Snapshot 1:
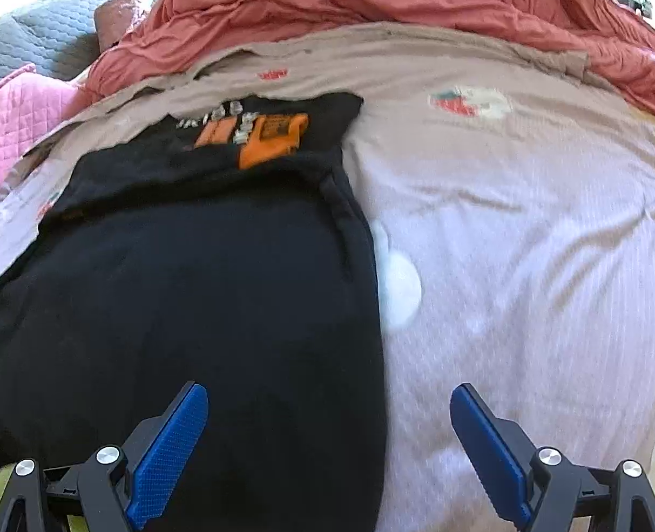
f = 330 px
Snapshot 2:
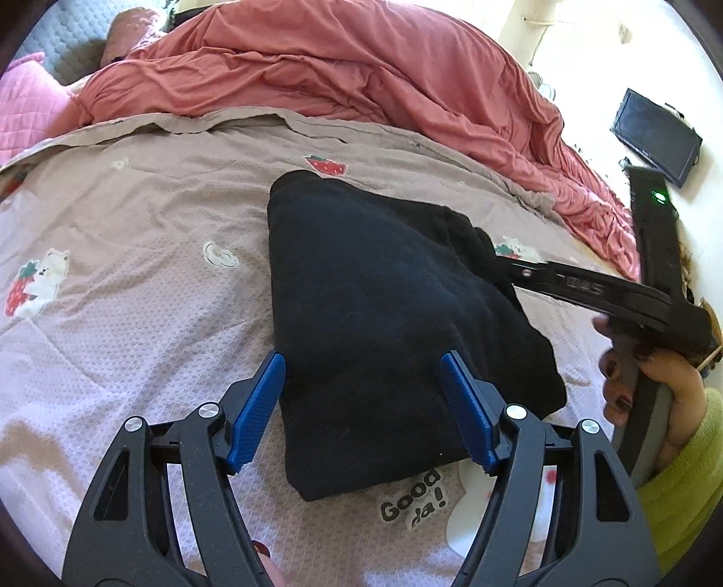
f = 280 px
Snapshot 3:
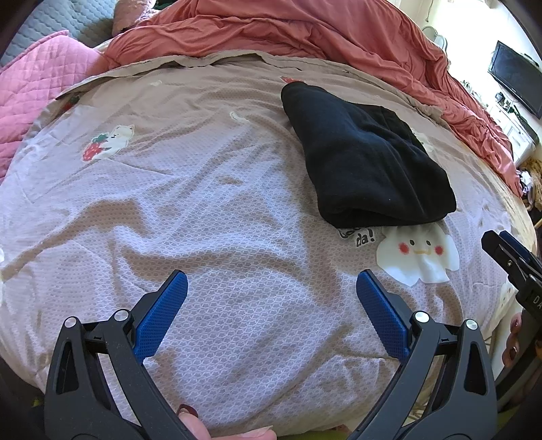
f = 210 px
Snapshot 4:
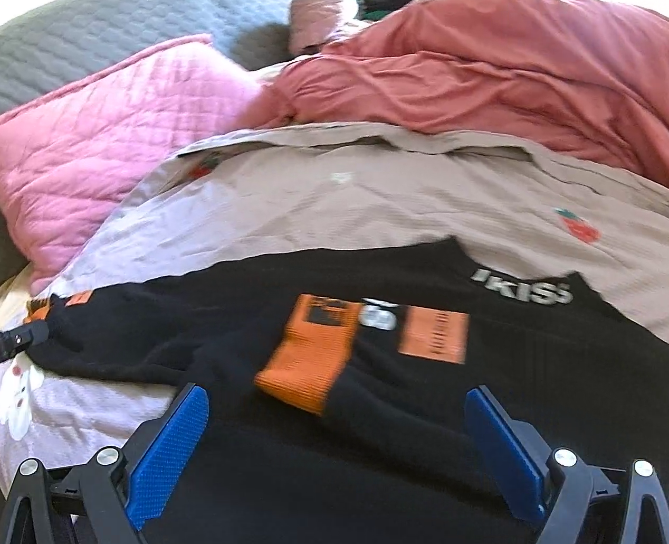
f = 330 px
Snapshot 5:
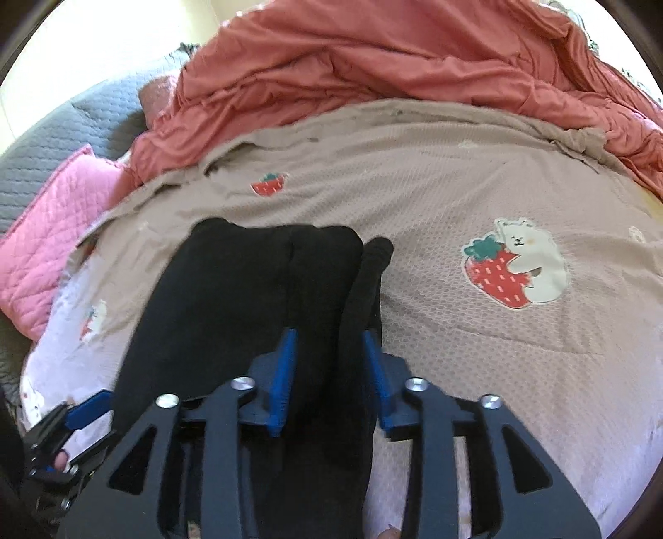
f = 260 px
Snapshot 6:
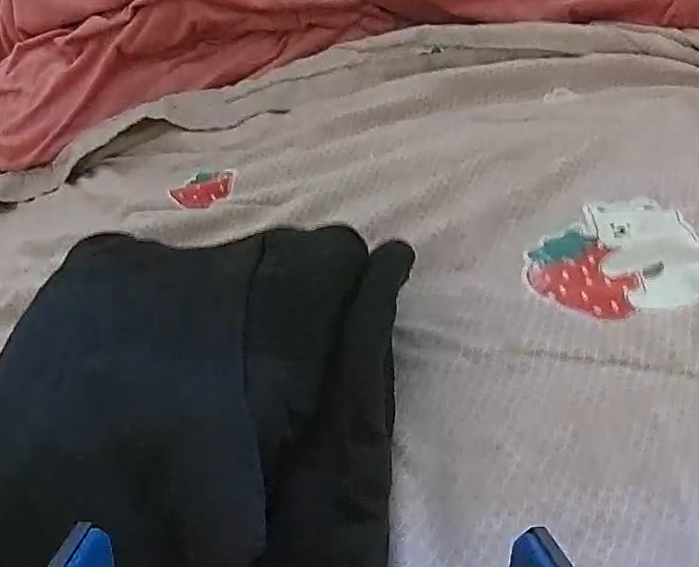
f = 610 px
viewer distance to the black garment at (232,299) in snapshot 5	5.9 in.
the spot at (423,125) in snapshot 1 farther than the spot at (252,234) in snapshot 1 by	3.2 in.
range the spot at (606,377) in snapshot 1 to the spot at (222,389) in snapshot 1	7.6 in.
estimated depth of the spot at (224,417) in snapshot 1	5.2 in.
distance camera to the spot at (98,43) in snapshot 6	23.3 in.
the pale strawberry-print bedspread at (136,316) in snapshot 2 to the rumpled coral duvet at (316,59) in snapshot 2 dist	20.8 in.
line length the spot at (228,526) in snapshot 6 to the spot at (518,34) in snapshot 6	17.7 in.
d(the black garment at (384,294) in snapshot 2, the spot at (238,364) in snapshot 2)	3.9 in.
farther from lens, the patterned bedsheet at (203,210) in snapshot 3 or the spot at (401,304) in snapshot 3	The patterned bedsheet at (203,210) in snapshot 3.
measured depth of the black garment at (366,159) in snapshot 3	6.8 in.
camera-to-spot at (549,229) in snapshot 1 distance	7.2 in.
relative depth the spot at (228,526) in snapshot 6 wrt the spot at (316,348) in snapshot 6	-2.6 in.
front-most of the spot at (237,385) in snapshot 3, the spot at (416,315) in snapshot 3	The spot at (416,315) in snapshot 3.
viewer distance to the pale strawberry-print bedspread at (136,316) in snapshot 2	5.8 in.
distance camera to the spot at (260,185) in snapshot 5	12.6 in.
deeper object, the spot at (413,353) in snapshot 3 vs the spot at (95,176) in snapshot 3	The spot at (95,176) in snapshot 3.
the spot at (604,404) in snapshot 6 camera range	8.4 in.
